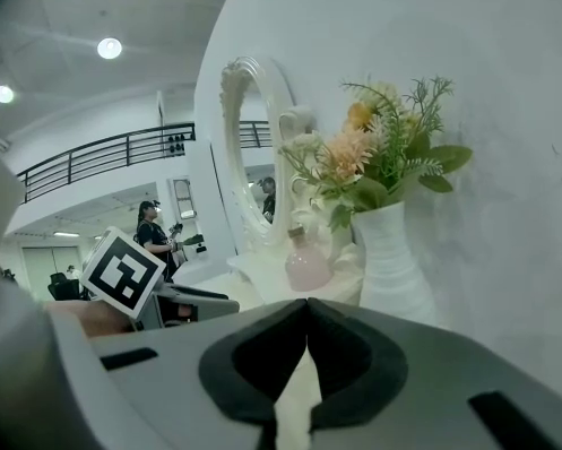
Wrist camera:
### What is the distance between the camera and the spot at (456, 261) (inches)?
roughly 5.6 in

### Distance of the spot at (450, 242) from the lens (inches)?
roughly 5.8 in

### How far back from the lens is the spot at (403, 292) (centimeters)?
roughly 14.1 cm

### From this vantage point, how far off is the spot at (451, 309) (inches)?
roughly 5.9 in

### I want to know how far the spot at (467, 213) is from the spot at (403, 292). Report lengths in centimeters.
roughly 11.8 cm

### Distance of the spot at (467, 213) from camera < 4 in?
no

